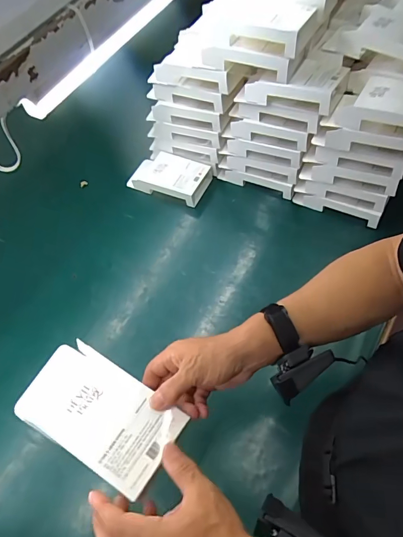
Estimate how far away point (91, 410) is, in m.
0.403
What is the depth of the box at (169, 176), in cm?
89.0
